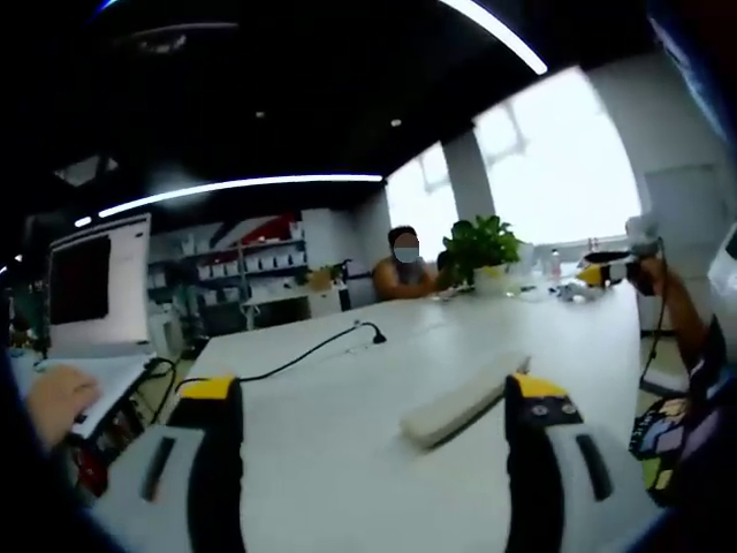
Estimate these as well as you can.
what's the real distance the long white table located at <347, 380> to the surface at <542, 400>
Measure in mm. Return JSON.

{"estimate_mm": 406}

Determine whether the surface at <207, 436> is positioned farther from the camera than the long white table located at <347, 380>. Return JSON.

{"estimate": false}

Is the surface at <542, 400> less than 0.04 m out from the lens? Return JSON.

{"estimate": false}

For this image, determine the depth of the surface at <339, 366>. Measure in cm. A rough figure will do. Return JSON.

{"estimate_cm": 50}

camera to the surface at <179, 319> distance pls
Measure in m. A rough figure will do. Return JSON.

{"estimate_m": 3.01}

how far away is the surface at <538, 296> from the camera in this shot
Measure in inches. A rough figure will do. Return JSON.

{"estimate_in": 31}

